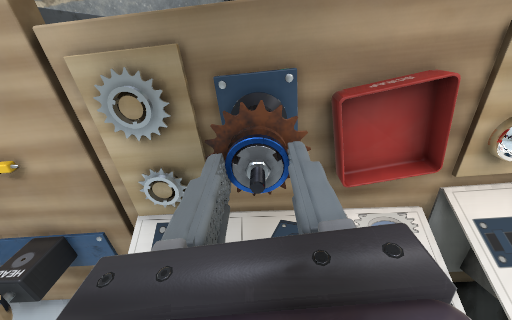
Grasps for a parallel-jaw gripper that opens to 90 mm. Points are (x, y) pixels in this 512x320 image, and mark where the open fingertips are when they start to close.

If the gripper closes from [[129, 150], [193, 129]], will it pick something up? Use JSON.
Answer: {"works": false, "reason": "slips"}

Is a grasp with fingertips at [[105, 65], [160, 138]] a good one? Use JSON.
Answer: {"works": true}

